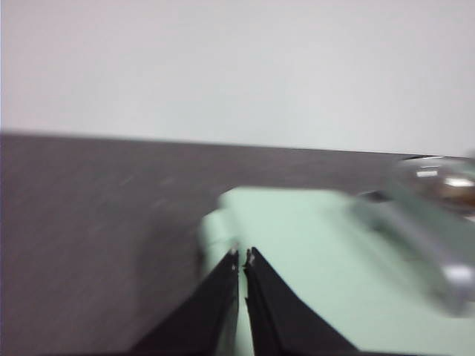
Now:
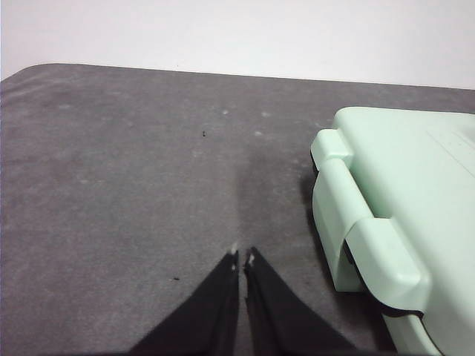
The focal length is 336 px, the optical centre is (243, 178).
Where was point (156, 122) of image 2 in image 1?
[50, 196]
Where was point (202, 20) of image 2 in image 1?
[101, 89]
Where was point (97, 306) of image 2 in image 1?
out of view
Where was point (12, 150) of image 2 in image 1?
out of view
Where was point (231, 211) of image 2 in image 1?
[129, 292]
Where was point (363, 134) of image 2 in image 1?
[243, 217]
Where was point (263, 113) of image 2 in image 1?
[163, 182]
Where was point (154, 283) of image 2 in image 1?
out of view
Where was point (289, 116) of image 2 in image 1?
[188, 184]
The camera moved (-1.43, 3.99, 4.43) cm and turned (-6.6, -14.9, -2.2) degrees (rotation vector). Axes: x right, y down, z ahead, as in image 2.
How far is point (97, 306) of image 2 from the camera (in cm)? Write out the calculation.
In image 1: out of view, so can't triangulate
Estimated depth ≈ 22.8 cm
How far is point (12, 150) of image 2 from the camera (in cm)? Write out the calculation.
In image 1: out of view, so can't triangulate
Estimated depth ≈ 38.0 cm
